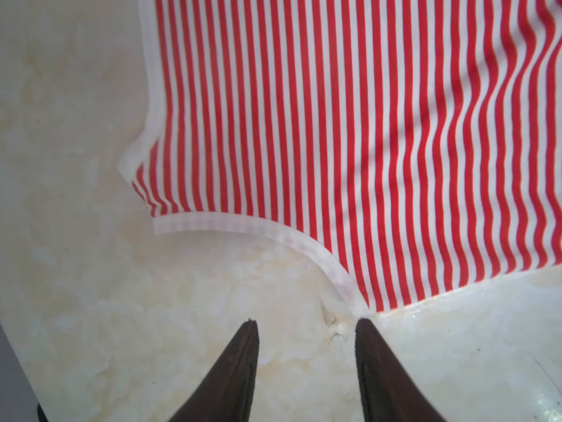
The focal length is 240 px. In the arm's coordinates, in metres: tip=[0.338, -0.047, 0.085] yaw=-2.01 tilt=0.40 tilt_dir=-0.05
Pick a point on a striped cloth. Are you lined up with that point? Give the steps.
Striped cloth: at (420, 135)
Spot straight below the gripper: (317, 266)
Gap right in the picture ≈ 0.068 m
Gap up in the picture ≈ 0.086 m
Picture right, in the arm's axes = (cos(yaw), sin(yaw)) = (cos(-2.01), sin(-2.01)) = (-0.425, -0.905)
Picture up, in the arm's axes = (-sin(yaw), cos(yaw)) = (0.905, -0.425)
Move = gap right × picture right + gap up × picture up = 0.068 × (-0.425, -0.905) + 0.086 × (0.905, -0.425) = (0.049, -0.098) m
Target = tip + move = (0.338, -0.047) + (0.049, -0.098) = (0.387, -0.145) m
Distance to move = √(0.049² + (-0.098)²) = 0.110 m
Lined up (within 0.02 m)? 0.110 ≥ 0.02, so no
